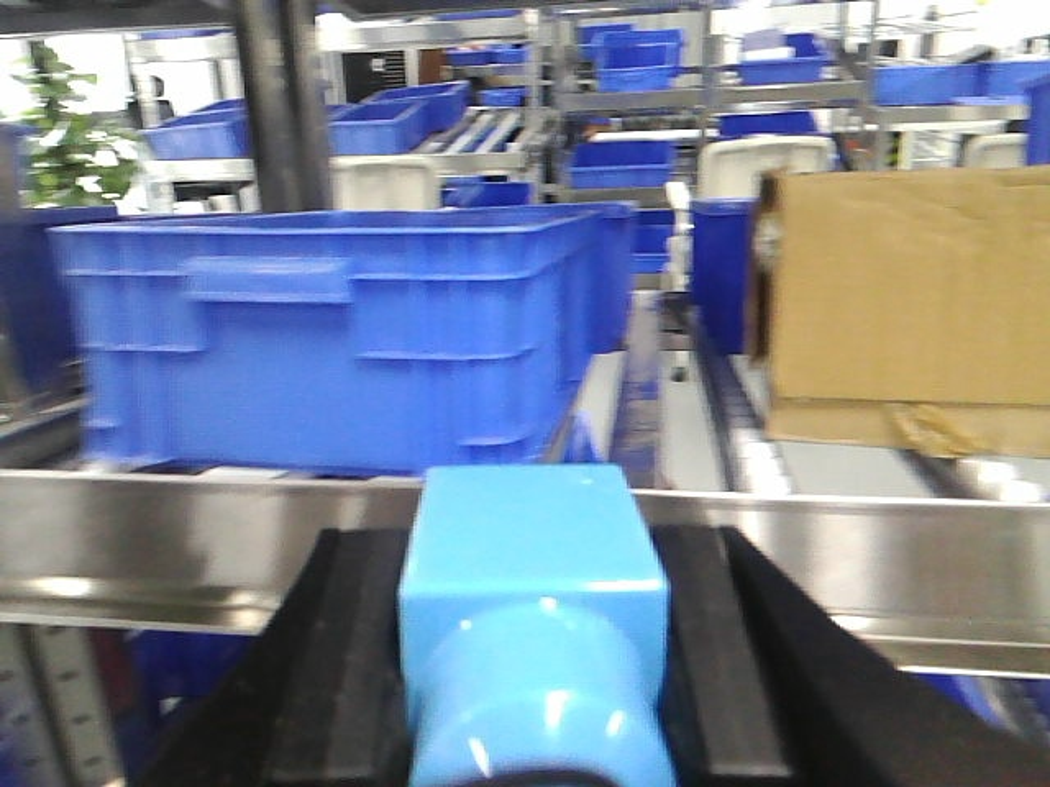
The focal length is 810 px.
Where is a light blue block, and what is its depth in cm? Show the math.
Location: (534, 591)
Opposite edges: (401, 631), (667, 624)
Apparent size = sqrt((667 - 401)^2 + (631 - 624)^2) = 266 px
Real size ≈ 3.0 cm
Depth = focal length * real size / apparent size = 810 * 3.0 / 266 = 9.1 cm
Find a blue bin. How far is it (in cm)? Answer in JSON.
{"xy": [719, 222], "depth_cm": 86.2}
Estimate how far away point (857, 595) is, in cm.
43.7
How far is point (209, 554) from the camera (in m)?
0.468
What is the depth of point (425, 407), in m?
0.483
